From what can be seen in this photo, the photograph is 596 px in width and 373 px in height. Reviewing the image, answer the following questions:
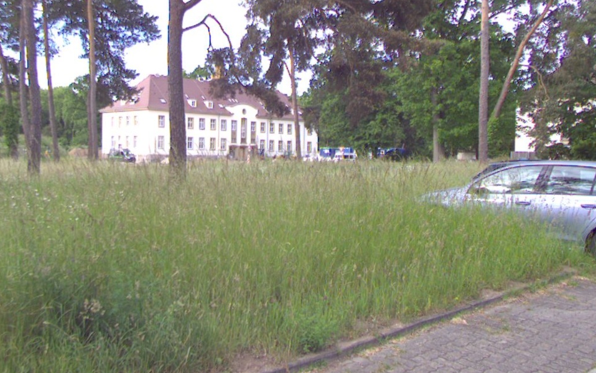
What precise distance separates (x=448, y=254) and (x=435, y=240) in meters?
0.20

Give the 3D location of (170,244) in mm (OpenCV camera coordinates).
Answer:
(-1087, 471, 5145)

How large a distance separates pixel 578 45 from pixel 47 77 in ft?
142

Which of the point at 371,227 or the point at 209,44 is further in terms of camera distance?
the point at 209,44

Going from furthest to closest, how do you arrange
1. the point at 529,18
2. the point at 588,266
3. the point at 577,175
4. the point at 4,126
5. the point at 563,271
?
1. the point at 529,18
2. the point at 4,126
3. the point at 577,175
4. the point at 588,266
5. the point at 563,271

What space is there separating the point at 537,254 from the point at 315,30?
8937 millimetres

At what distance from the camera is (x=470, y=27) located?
188ft

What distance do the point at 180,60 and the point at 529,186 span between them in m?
9.35

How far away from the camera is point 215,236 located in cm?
505

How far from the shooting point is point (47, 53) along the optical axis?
45874 millimetres

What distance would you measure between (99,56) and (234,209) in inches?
1777

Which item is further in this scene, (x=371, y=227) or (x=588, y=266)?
(x=588, y=266)

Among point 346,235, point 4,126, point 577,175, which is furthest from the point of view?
point 4,126

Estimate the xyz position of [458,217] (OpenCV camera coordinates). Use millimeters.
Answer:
(1685, 307, 6866)

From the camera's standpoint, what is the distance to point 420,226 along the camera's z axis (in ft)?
21.2

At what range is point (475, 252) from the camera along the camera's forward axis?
663 centimetres

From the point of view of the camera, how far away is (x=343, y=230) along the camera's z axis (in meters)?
5.91

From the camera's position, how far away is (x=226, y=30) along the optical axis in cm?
1466

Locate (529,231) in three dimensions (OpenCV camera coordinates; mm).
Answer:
(2832, 532, 8071)

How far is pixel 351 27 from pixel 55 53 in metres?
45.3

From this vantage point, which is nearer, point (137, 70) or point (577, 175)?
point (577, 175)

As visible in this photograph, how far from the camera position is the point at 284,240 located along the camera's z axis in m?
5.37

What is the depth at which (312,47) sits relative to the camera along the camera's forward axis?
1617 cm
